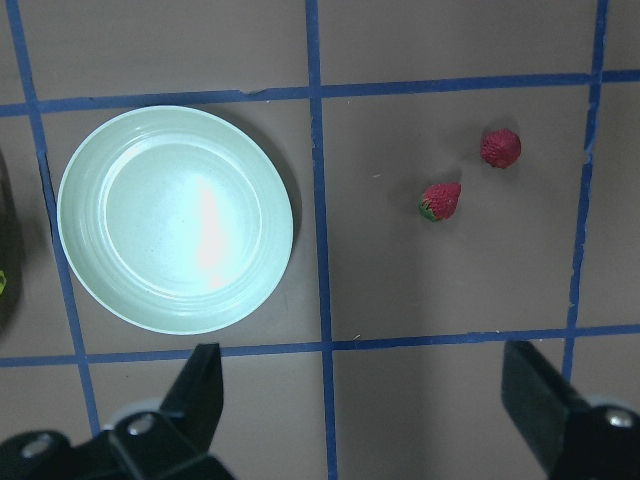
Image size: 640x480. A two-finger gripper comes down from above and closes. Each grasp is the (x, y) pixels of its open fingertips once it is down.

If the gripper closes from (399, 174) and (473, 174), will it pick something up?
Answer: No

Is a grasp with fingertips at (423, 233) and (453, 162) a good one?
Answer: Yes

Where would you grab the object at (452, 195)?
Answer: [[414, 223], [459, 169]]

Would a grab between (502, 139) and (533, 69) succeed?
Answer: No

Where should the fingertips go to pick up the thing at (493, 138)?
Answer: [[487, 177], [506, 116]]

